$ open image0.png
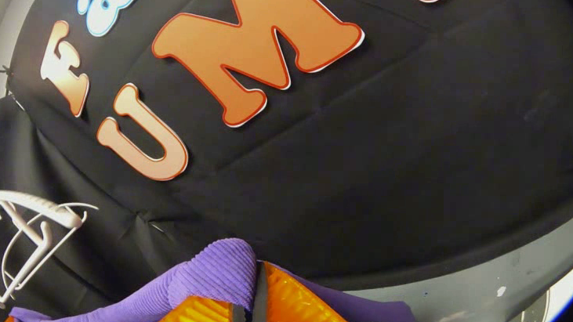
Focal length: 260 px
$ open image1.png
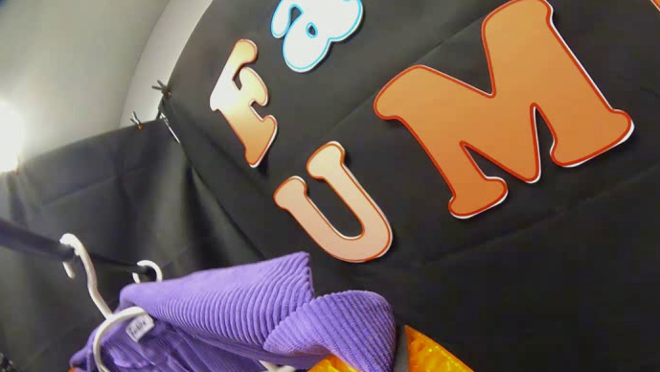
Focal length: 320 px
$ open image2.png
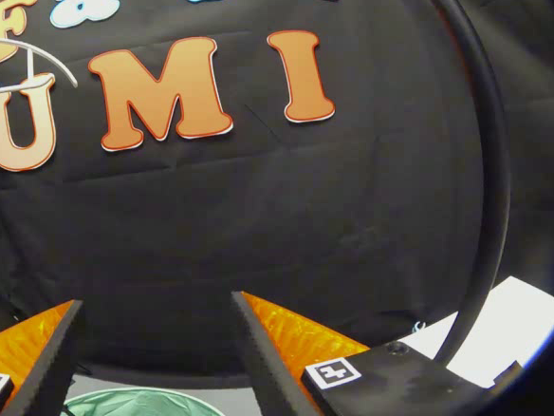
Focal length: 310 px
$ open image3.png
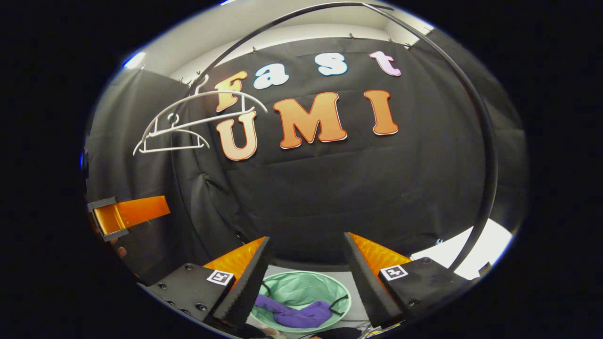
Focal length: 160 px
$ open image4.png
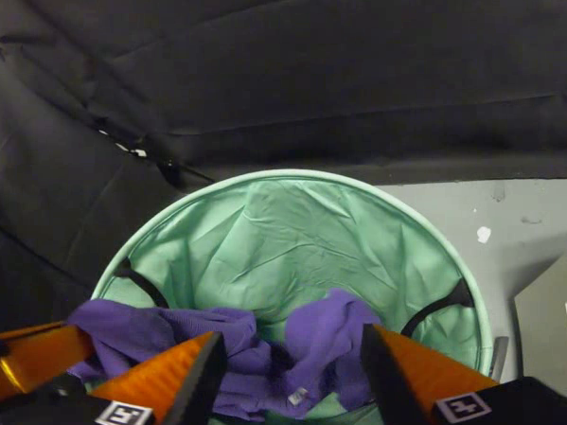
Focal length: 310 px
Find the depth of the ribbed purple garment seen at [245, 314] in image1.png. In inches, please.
5.2 inches
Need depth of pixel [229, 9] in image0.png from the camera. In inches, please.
16.9 inches
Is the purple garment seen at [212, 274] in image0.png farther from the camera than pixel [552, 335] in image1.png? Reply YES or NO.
NO
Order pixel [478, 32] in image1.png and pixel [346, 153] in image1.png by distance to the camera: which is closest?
Pixel [478, 32] in image1.png
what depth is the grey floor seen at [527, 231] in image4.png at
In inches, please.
27.2 inches
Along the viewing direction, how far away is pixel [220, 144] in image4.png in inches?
37.8 inches
